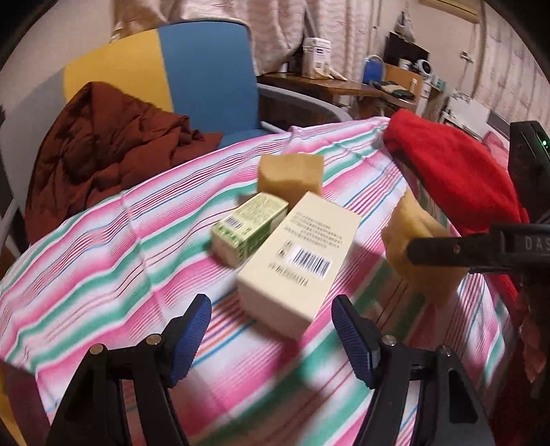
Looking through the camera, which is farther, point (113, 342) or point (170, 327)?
point (113, 342)

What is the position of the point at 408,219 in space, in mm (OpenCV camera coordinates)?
(94, -4, 129)

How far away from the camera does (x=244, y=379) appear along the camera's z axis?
4.41 inches

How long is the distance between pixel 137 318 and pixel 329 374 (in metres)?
0.157

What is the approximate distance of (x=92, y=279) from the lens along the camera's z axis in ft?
0.510

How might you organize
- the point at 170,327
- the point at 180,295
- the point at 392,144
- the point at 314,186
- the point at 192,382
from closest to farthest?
the point at 170,327, the point at 192,382, the point at 180,295, the point at 314,186, the point at 392,144

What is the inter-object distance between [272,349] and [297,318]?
0.046 m

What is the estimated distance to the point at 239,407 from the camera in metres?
0.097

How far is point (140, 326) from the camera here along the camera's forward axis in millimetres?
132

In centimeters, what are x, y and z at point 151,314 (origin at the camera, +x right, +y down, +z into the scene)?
(-10.0, 7.3, 13.9)

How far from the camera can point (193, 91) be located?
2.096 ft

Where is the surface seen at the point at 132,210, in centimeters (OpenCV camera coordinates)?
(-17.6, -1.8, 22.1)

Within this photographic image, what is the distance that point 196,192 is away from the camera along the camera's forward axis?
0.247m

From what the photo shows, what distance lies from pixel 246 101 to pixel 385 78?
1628 mm

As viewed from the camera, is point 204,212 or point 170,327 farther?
point 204,212

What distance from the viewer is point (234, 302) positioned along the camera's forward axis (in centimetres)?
15.3

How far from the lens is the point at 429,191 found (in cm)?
25.5

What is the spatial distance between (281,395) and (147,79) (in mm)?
864

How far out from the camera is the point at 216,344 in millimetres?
128

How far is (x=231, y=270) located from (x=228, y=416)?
11.7 centimetres

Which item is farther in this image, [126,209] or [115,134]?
[115,134]

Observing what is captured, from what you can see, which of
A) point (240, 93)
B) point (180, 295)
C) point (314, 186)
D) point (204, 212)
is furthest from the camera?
point (240, 93)

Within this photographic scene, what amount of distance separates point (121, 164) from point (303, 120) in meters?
0.711
